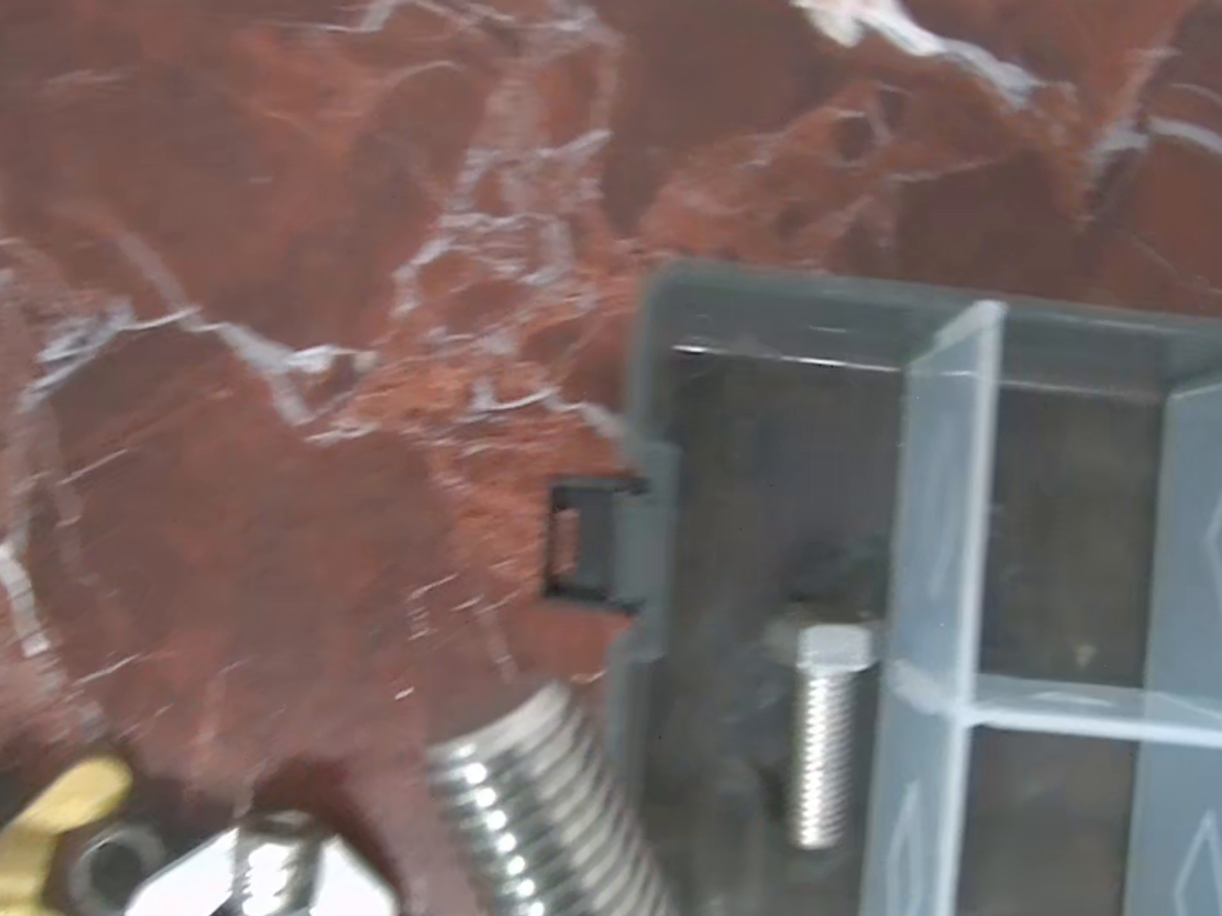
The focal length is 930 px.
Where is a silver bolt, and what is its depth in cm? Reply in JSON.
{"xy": [828, 649], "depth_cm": 20.6}
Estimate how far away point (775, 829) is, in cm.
22.6
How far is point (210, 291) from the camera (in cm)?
22.7
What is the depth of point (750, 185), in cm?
23.2
